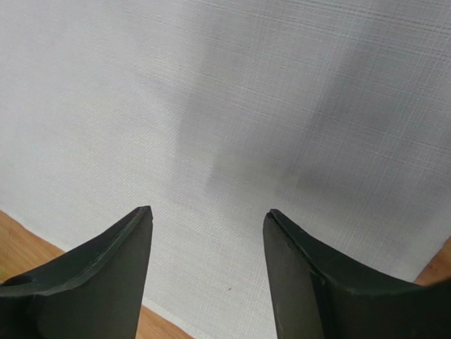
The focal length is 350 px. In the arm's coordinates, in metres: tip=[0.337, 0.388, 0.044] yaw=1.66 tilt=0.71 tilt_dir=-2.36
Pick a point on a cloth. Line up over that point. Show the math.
Cloth: at (338, 103)
Going straight down, the gripper lands at: (234, 191)
Gap right in the image ≈ 0.045 m
Gap up in the image ≈ 0.046 m
Image right, in the arm's axes = (cos(yaw), sin(yaw)) = (cos(1.66), sin(1.66)) = (-0.089, 0.996)
Image up, in the arm's axes = (-sin(yaw), cos(yaw)) = (-0.996, -0.089)
Move = gap right × image right + gap up × image up = 0.045 × (-0.089, 0.996) + 0.046 × (-0.996, -0.089) = (-0.050, 0.041) m
Target = tip + move = (0.337, 0.388) + (-0.050, 0.041) = (0.287, 0.429) m
Distance to move = √((-0.050)² + 0.041²) = 0.065 m
Already lined up (within 0.02 m)? 0.065 ≥ 0.02, so no
